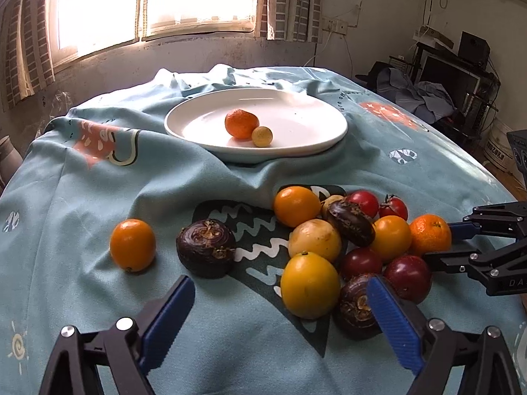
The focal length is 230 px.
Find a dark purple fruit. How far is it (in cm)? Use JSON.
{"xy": [206, 244], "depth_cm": 14.8}
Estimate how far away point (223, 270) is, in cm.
15.2
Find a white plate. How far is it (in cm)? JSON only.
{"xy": [303, 125], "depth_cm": 33.2}
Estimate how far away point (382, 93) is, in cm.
100.9
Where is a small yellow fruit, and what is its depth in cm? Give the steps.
Pixel: (310, 282)
Opposite edges: (296, 315), (324, 258)
Apparent size = sqrt((324 - 296)**2 + (315 - 258)**2) = 64 px
Actual size ~ 3.8 cm
Distance from the camera = focal length * actual size / apparent size = 230 * 3.8 / 64 = 13.7 cm
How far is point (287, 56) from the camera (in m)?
1.02
